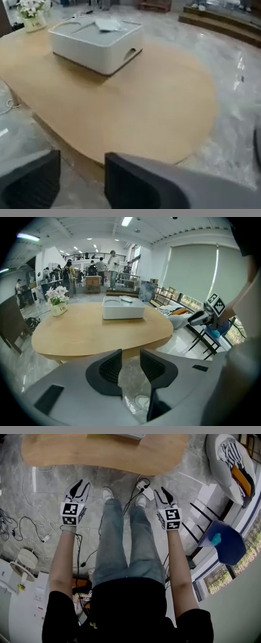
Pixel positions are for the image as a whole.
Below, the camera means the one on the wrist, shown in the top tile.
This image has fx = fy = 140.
Operator: between the surface at (x=67, y=38) and the surface at (x=154, y=53) which is further from camera
Robot: the surface at (x=154, y=53)
Operator: Would you say the table at (x=134, y=100) is behind the surface at (x=91, y=125), depth-wise, from the camera's view? Yes or no?
Robot: yes
Operator: Looking at this photo, what's the depth of the surface at (x=5, y=28)?
Robot: 1.147 m
